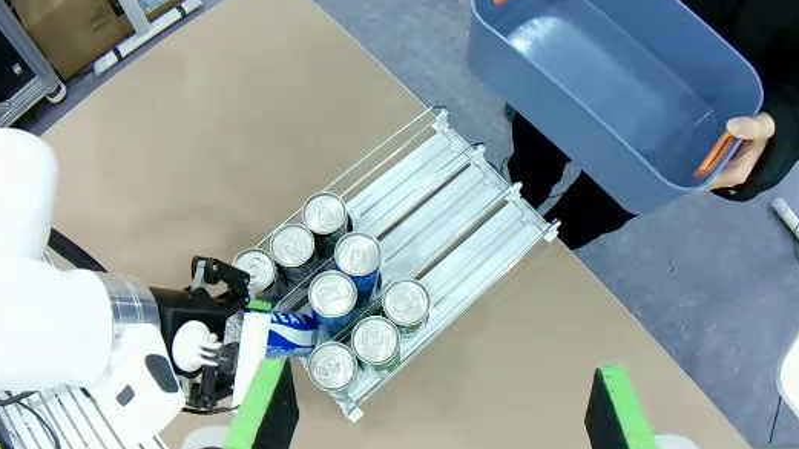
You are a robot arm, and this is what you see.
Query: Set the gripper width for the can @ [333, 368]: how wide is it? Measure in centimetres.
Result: 5.1
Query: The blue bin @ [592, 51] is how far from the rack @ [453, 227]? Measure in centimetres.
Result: 30.2
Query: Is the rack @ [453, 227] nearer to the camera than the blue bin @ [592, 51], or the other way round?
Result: blue bin
